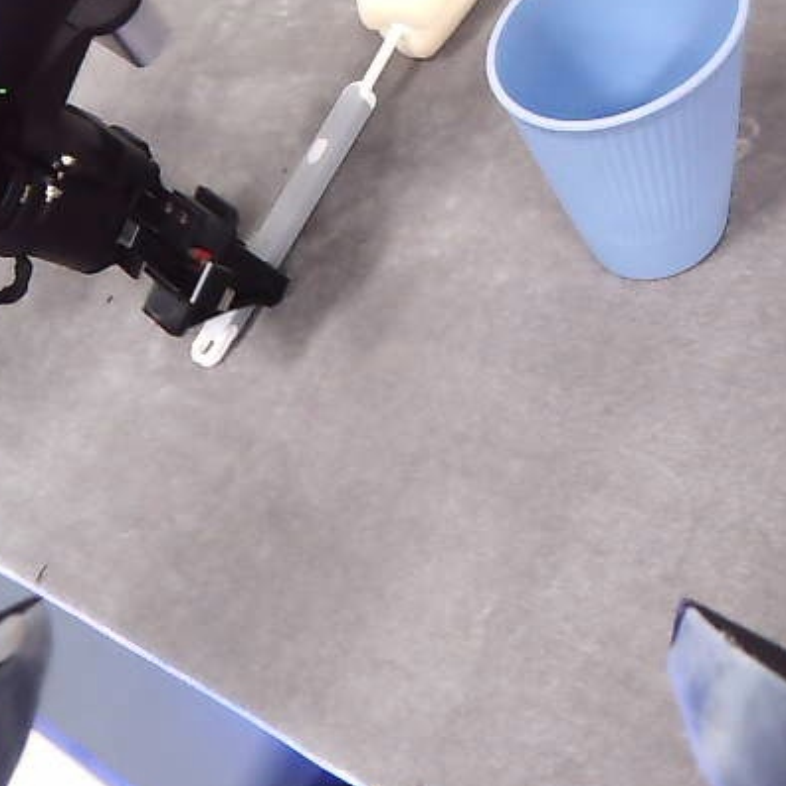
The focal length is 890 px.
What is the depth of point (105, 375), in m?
0.474
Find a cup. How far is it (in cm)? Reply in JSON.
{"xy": [626, 115], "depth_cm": 27.3}
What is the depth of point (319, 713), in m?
0.351
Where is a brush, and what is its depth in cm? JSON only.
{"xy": [321, 155], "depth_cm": 46.0}
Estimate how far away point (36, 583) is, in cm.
43.6
